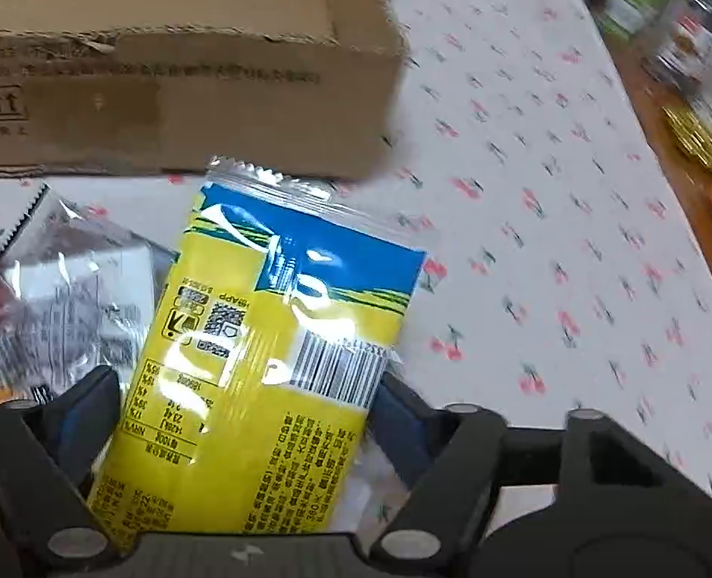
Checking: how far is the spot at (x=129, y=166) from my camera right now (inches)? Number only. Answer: 9.1
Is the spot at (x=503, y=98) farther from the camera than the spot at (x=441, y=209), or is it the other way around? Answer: spot at (x=503, y=98)
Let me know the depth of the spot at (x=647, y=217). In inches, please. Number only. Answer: 13.0
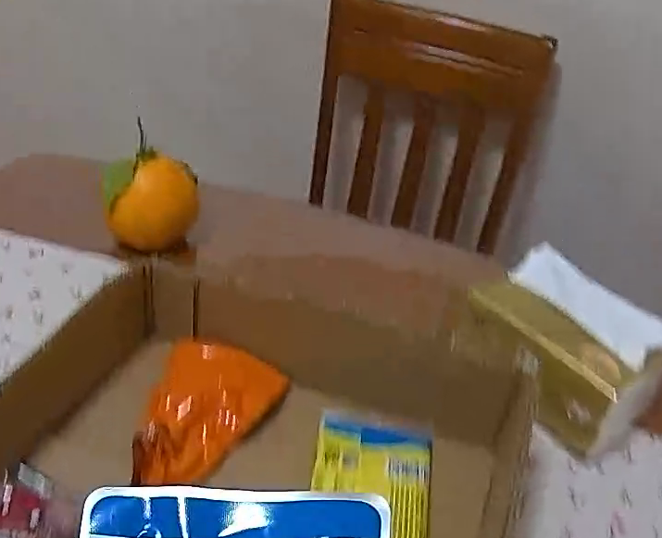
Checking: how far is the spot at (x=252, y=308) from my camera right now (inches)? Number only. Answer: 16.7
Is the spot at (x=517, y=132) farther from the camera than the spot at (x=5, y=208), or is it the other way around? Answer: spot at (x=517, y=132)
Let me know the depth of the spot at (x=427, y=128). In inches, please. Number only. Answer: 47.7
